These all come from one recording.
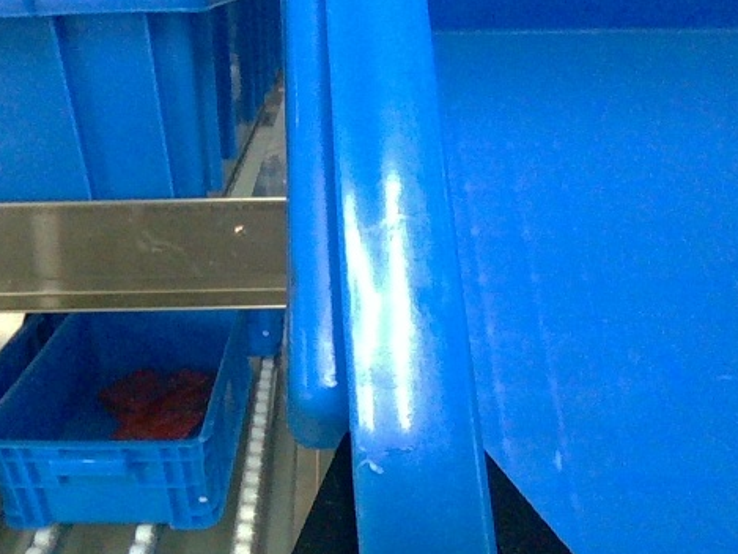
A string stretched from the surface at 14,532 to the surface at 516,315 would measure 937 mm.
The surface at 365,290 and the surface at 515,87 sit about 240 mm from each other.
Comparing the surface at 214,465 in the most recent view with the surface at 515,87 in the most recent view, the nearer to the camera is the surface at 515,87 in the most recent view.
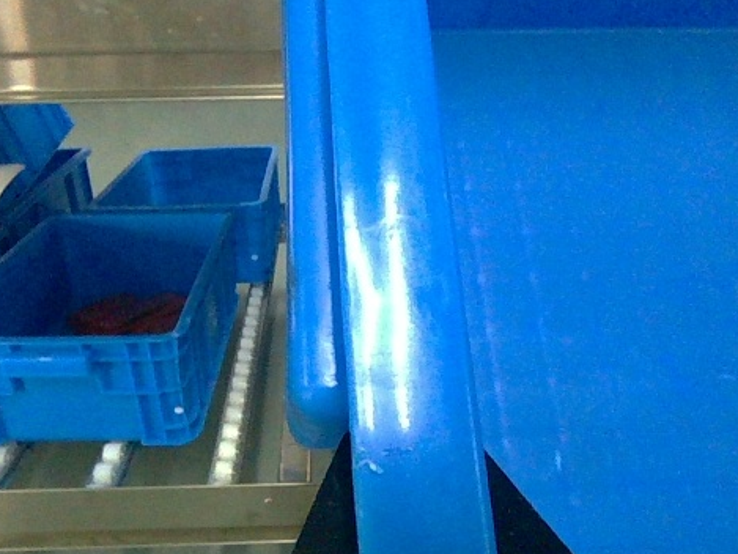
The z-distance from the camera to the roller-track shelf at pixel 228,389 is 962 mm.
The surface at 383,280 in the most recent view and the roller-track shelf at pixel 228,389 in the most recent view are 917 mm apart.
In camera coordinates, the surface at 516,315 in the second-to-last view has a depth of 248 mm.
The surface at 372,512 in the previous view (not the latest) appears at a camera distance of 70 mm.
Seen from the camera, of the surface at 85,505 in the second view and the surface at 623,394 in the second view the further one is the surface at 85,505 in the second view.
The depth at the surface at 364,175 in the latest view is 87 mm.
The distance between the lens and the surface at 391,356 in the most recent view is 82 mm.
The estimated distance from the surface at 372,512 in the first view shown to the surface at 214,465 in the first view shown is 858 mm.
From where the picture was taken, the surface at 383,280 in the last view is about 88 mm away.
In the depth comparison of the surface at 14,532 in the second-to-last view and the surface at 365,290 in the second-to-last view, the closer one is the surface at 365,290 in the second-to-last view.
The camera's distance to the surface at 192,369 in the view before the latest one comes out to 1155 mm.
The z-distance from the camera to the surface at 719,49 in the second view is 307 mm.
